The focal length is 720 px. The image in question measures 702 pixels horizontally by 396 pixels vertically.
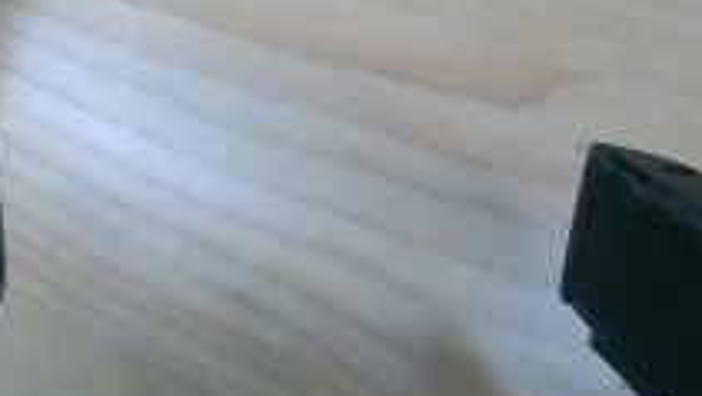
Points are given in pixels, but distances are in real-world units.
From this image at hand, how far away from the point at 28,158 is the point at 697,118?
0.129 m

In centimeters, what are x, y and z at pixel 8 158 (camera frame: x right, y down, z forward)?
(-6.8, -0.8, 13.4)

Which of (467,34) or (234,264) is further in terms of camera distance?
(467,34)

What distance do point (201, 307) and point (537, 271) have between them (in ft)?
0.192

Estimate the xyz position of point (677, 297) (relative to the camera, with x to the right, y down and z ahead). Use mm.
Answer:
(34, 10, 86)

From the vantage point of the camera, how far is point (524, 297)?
0.434ft

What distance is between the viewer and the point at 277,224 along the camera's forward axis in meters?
0.134

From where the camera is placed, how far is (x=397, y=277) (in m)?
0.131

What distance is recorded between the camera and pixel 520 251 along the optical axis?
5.34 inches

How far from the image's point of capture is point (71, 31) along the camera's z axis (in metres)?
0.148

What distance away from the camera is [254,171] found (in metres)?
0.138

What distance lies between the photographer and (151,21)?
15.1cm

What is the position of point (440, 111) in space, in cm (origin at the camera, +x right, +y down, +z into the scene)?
(1.7, -1.7, 14.7)

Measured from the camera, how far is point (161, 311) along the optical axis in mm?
125

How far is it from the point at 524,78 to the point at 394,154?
0.105ft

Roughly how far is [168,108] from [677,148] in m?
0.097

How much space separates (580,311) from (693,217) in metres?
0.025

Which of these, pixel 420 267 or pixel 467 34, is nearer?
pixel 420 267

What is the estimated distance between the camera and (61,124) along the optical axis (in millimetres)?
138

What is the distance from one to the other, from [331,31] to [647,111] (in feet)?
0.206
